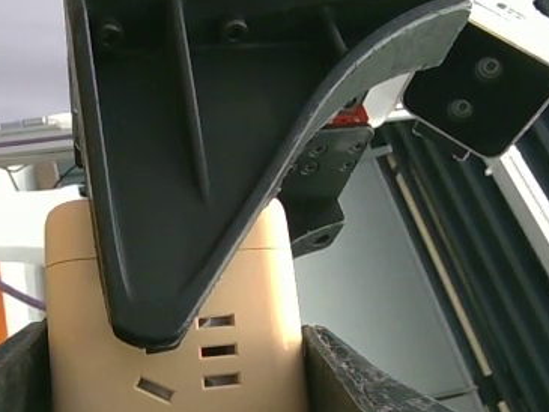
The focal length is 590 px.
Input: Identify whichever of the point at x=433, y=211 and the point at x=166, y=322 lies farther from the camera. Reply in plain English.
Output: Of the point at x=433, y=211 and the point at x=166, y=322, the camera is farther from the point at x=433, y=211.
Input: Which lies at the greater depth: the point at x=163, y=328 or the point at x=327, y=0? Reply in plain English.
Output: Between the point at x=163, y=328 and the point at x=327, y=0, the greater distance from the camera belongs to the point at x=327, y=0.
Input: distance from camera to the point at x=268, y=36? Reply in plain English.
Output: The point at x=268, y=36 lies at roughly 0.157 m from the camera.
